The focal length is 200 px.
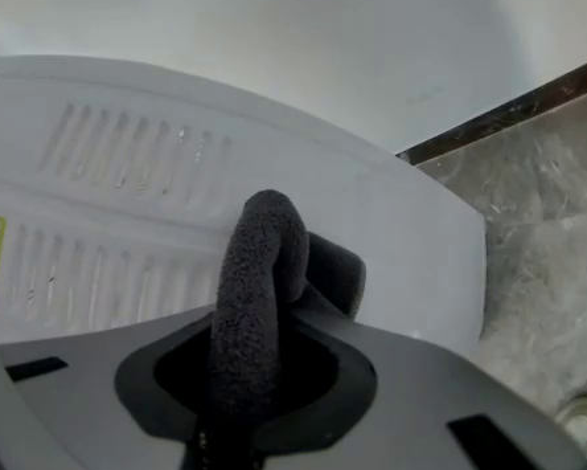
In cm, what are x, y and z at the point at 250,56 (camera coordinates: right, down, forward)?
(-5.8, -28.2, 23.7)

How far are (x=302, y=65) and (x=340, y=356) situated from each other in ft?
1.204

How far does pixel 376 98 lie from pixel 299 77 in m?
0.149

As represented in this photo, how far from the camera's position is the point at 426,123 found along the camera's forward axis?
0.356 meters

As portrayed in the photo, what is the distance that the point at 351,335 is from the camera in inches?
3.23

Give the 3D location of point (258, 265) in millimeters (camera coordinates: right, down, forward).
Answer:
(-15, 13, 85)

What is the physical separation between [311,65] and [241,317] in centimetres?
35.6

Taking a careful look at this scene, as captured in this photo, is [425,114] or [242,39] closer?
[242,39]

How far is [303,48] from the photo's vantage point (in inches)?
8.89

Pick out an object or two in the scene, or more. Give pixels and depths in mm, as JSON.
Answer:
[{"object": "dark grey fleecy cloth", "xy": [254, 260], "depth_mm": 86}]

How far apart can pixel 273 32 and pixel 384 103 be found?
24.1 centimetres

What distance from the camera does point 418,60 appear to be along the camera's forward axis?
0.720 ft

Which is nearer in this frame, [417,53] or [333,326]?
[333,326]

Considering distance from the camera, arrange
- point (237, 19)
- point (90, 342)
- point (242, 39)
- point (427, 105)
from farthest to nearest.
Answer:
point (427, 105)
point (242, 39)
point (237, 19)
point (90, 342)

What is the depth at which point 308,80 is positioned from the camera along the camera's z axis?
0.940ft

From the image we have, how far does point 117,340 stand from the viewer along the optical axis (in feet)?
0.186

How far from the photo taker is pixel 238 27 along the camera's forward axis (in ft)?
0.611

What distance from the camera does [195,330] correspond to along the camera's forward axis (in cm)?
7.5
